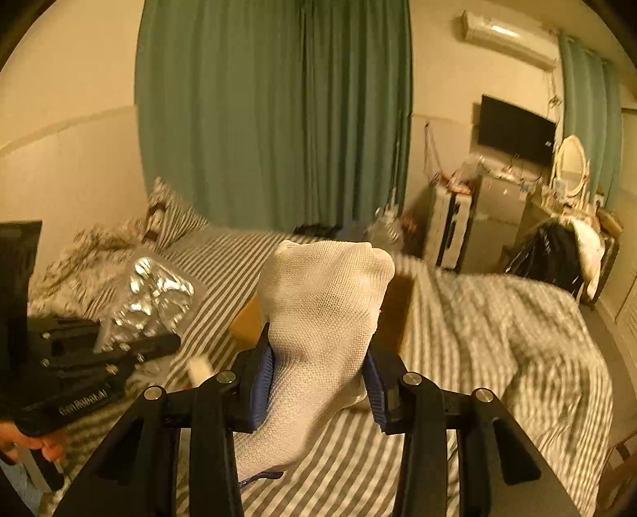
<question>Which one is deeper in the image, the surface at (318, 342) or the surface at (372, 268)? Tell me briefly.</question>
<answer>Probably the surface at (372, 268).</answer>
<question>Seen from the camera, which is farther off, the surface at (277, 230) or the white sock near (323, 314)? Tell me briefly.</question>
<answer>The surface at (277, 230) is more distant.</answer>
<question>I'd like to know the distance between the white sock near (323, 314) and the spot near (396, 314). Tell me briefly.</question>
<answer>Looks like 0.338 m.</answer>
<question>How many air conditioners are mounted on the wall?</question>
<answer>Just one</answer>
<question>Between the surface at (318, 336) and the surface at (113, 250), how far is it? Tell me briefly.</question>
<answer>That's roughly 0.810 m.</answer>
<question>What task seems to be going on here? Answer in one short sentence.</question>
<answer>A gripper is picking up or moving a white sock above a bed.</answer>
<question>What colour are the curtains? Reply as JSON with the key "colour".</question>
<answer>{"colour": "green"}</answer>
